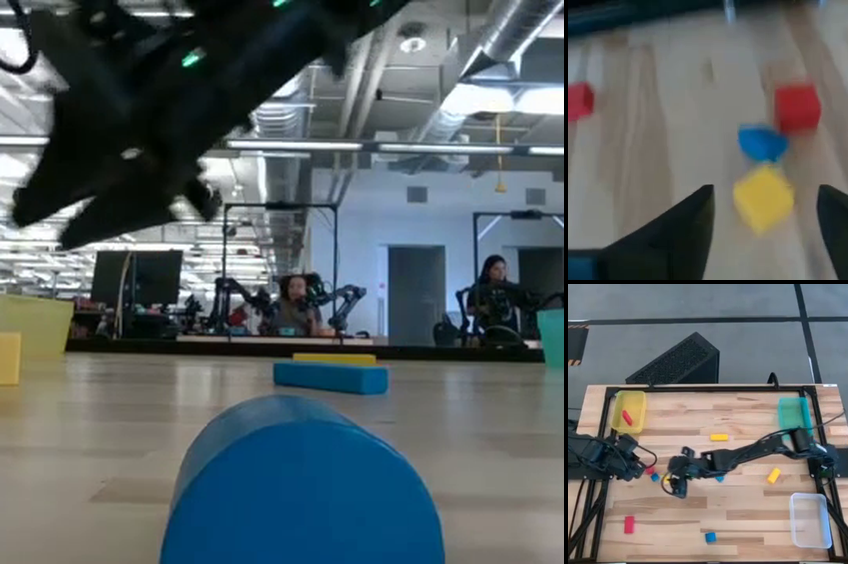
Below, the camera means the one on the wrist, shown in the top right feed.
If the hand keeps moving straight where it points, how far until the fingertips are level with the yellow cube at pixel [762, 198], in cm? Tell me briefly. The axial distance from the jaws to the yellow cube at pixel [762, 198] is 5.2 cm.
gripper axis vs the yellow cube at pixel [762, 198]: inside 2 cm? No.
